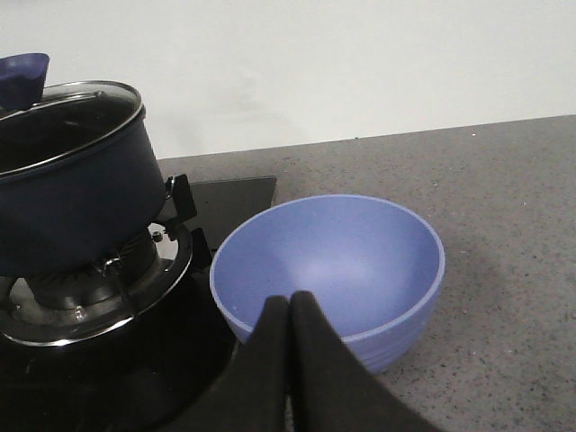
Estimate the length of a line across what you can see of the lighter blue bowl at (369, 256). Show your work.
Physical size ≈ 14.8 cm
Opposite edges: (219, 248), (435, 299)
Size in the image = √((435 - 219)² + (299 - 248)²) = 222 px
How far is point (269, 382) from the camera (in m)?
0.074
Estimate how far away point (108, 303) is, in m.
0.373
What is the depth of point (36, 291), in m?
0.372
